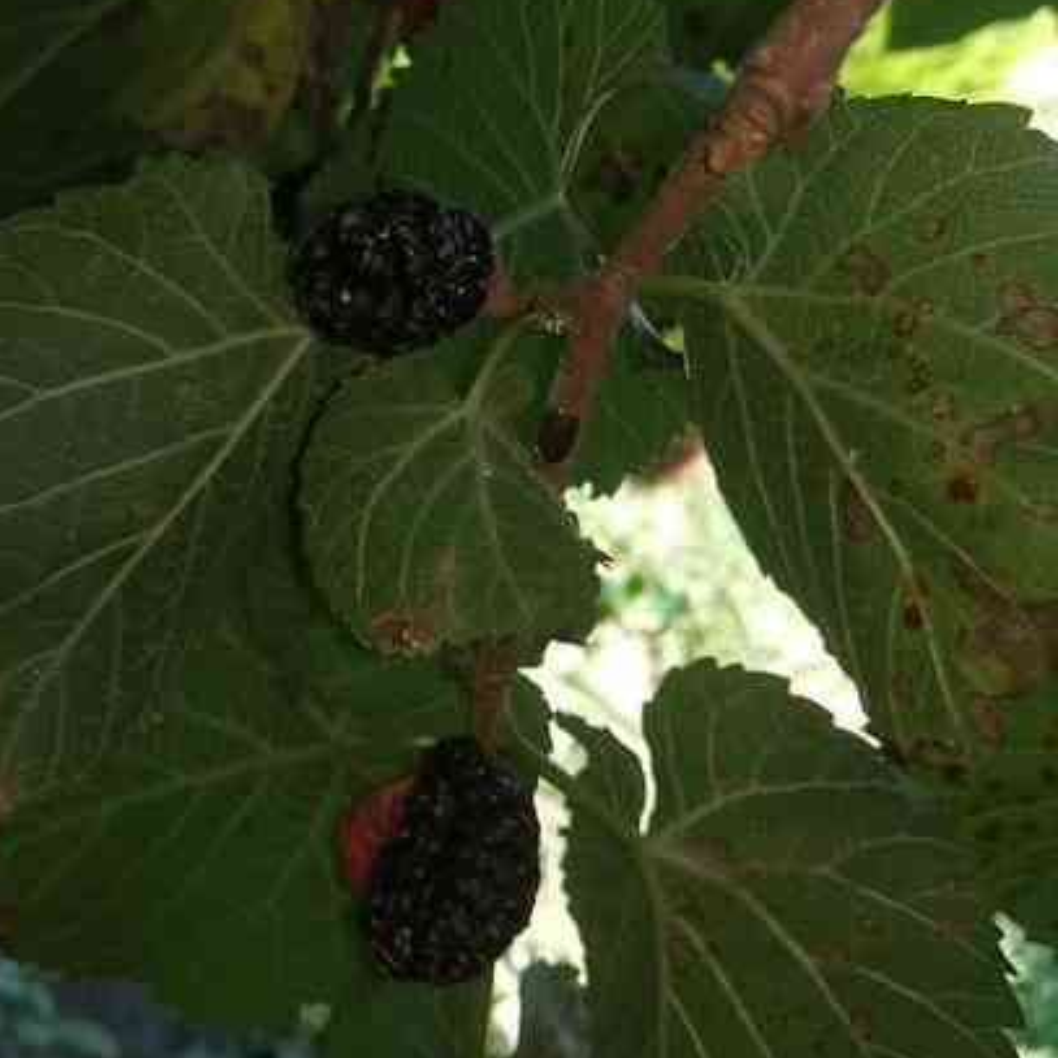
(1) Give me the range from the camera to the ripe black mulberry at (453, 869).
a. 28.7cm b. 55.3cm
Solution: a
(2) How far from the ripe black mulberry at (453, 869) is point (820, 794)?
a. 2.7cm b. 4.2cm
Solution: b
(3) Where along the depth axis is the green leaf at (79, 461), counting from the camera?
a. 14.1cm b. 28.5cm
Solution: b
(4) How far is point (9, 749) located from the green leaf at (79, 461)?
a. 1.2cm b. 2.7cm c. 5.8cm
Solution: b
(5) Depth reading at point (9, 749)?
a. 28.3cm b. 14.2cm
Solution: a
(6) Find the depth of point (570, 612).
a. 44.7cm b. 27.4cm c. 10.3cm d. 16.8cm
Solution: b
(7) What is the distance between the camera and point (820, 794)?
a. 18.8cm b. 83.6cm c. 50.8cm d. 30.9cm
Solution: d
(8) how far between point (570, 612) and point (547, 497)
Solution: 1.1cm
